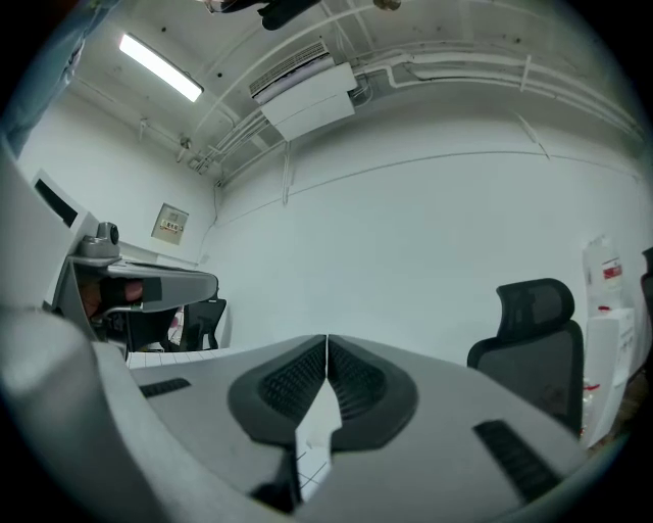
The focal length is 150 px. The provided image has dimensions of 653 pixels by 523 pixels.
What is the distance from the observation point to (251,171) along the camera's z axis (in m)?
1.879

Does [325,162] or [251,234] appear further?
[251,234]

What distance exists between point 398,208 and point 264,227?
1.175 meters

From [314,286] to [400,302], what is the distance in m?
0.535

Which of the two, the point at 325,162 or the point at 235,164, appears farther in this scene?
the point at 235,164

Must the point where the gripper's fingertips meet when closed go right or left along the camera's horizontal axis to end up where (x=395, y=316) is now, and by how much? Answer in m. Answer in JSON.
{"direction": "right", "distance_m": 0.359}

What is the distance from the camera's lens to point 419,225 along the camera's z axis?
0.785 meters

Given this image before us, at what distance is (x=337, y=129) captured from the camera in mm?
1321

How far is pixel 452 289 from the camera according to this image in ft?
2.102

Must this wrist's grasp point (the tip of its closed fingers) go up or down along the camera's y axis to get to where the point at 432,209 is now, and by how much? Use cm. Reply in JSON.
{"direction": "up", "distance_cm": 35.0}

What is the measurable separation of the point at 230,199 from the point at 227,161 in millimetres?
577

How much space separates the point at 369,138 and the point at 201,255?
8.500ft

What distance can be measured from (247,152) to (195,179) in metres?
0.958

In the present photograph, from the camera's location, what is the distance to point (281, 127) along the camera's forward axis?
1181mm

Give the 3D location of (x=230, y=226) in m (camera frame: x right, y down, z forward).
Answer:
(-1.275, -0.455, 1.779)

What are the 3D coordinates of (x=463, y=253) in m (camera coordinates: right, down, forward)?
(0.702, -0.038, 0.645)

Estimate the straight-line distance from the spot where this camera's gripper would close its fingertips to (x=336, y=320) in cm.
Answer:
83.8

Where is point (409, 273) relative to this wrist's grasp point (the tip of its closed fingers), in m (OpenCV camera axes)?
(0.440, 0.011, 0.654)

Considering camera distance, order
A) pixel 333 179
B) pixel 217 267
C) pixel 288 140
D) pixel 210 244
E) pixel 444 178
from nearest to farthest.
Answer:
pixel 444 178 < pixel 333 179 < pixel 288 140 < pixel 217 267 < pixel 210 244

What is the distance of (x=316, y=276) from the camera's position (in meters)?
1.016

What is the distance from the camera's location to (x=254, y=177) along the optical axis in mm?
1789

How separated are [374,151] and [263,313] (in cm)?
157.0

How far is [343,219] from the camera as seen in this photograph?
3.362 feet

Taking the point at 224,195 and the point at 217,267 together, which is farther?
the point at 224,195

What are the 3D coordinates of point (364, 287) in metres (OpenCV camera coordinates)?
(0.208, 0.150, 0.855)

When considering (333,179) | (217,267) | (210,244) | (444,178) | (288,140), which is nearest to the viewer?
(444,178)

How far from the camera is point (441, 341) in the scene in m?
0.605
